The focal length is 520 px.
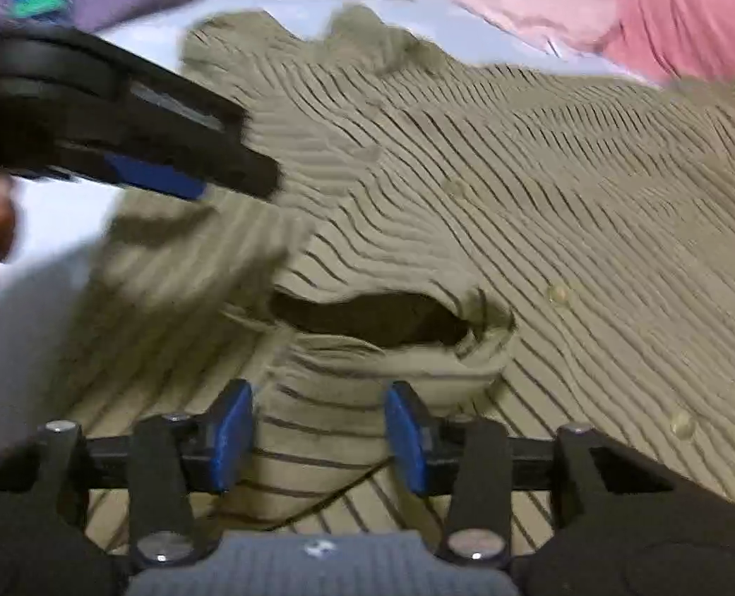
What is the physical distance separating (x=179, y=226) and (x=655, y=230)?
0.996 ft

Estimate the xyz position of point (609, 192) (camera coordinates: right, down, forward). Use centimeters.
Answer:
(17.8, -7.4, 35.3)

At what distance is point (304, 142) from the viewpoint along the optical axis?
1.063ft

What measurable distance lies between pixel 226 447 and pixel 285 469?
7.8 centimetres

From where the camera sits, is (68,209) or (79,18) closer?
(68,209)

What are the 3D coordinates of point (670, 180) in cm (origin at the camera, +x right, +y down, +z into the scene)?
(26.3, -9.6, 39.4)

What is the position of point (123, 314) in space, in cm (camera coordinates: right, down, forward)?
(-10.3, 0.8, 20.8)

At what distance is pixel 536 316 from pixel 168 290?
173mm

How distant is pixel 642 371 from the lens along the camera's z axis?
0.234 meters

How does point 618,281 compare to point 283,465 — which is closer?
point 283,465

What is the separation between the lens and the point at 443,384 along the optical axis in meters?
0.189

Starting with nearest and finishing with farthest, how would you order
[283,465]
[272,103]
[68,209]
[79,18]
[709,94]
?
[283,465] < [68,209] < [272,103] < [79,18] < [709,94]

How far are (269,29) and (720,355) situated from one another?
446mm

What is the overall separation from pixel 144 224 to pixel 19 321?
0.080 meters

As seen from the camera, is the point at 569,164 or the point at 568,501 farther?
the point at 569,164

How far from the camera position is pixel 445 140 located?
13.99 inches

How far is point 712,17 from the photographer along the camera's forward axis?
2.018 ft

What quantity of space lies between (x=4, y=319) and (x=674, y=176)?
492mm

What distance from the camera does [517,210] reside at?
0.314m

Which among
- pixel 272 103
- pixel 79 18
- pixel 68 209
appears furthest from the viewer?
pixel 79 18

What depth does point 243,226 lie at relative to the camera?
0.845 feet

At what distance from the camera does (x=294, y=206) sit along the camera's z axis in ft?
0.913

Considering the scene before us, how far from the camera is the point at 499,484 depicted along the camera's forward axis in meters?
0.075
